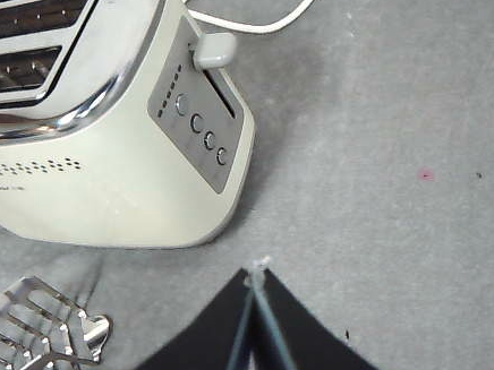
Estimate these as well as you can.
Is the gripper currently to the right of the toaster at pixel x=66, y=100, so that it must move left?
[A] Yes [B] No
A
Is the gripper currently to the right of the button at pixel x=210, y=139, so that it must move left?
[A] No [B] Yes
B
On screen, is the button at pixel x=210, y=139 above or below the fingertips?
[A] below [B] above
B
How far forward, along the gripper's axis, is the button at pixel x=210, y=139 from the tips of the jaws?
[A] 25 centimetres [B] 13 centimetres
A
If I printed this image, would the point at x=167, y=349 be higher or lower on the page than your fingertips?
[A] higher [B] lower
B
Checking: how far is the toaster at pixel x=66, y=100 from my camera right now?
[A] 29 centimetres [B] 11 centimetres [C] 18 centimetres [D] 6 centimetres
A
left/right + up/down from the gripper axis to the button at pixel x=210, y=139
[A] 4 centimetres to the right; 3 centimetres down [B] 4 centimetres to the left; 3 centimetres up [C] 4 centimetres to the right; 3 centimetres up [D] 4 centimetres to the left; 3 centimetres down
D
